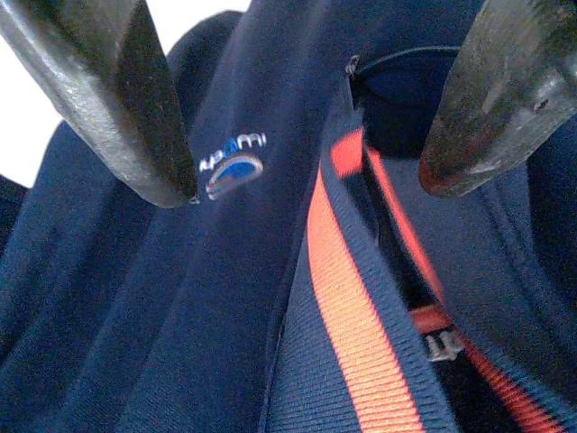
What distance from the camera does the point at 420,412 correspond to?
0.068m

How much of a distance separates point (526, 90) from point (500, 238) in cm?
5.3

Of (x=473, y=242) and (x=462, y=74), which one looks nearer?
(x=462, y=74)

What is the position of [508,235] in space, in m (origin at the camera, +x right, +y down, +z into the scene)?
(0.060, 0.004, 0.097)

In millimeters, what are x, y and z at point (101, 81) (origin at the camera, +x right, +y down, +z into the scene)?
(-27, -20, 51)

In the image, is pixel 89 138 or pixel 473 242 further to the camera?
pixel 473 242

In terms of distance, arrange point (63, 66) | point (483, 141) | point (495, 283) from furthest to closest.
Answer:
point (495, 283) > point (483, 141) > point (63, 66)

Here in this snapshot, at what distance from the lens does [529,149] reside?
6.6 centimetres

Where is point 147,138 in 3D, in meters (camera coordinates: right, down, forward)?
(-0.025, -0.014, 0.063)

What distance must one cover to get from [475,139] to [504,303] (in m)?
0.043

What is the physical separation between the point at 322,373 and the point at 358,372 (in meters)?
0.011

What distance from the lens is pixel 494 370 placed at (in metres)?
0.072

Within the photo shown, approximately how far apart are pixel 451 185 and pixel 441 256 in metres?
0.019

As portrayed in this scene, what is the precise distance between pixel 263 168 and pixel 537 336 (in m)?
0.093

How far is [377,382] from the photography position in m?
0.075

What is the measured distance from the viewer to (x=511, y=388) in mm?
76

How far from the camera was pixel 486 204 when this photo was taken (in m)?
0.103

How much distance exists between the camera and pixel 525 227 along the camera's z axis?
96 mm

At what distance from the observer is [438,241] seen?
0.310ft

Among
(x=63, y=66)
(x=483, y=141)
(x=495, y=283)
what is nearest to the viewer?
(x=63, y=66)

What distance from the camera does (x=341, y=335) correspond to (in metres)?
0.086

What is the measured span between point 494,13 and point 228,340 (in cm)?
9.5

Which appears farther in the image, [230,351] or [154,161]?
[230,351]
